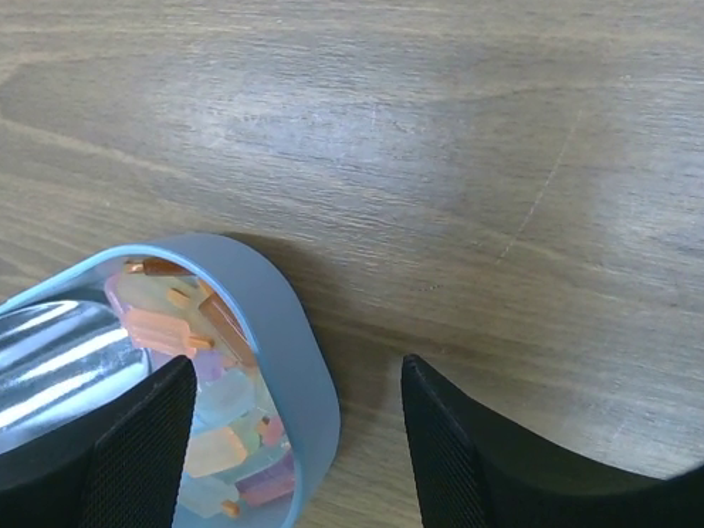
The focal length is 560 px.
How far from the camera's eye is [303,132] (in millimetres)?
177

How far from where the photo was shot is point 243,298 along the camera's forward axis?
15.1cm

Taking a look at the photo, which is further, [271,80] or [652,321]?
[271,80]

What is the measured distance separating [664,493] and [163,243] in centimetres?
14.3

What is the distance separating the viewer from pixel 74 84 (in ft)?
0.661

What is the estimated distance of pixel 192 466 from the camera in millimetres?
185

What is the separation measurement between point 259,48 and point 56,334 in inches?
4.89

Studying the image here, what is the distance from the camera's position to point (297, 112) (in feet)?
0.581

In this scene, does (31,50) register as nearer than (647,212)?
No

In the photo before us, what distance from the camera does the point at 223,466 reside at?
0.182m

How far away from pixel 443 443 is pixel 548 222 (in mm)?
86

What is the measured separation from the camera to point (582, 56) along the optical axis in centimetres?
15.0

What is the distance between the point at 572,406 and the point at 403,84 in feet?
0.350

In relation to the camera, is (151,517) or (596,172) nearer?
(151,517)

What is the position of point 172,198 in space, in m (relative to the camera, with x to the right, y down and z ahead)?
(-0.064, -0.023, 0.196)

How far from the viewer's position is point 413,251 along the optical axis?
0.568 ft

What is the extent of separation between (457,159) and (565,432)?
0.087m

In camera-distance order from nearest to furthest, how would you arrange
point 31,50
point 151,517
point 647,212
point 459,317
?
point 151,517
point 647,212
point 459,317
point 31,50

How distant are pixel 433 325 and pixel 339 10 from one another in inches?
3.88

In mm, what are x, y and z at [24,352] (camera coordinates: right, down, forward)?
(-123, 33, 200)

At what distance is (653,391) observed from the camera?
6.24 inches

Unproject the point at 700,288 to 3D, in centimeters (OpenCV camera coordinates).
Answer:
(9.2, 0.7, 15.1)

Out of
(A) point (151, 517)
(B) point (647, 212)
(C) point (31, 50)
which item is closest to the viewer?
(A) point (151, 517)
